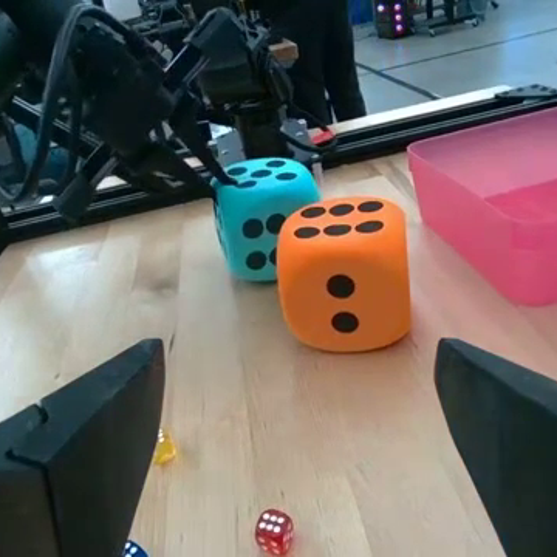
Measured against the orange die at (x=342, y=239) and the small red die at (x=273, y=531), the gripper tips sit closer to the small red die.
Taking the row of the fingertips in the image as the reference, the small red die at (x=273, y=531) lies below it.
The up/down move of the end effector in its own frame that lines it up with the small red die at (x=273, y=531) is 130 mm down.
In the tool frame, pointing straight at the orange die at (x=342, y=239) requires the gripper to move down.
